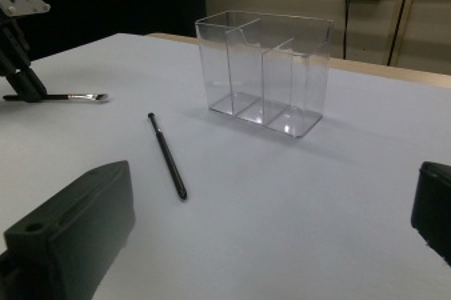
Operator: Depth of the organizer from the viewer? A rough figure will do.
Robot: about 259 millimeters
Operator: the organizer broader than 50 millimeters
Robot: yes
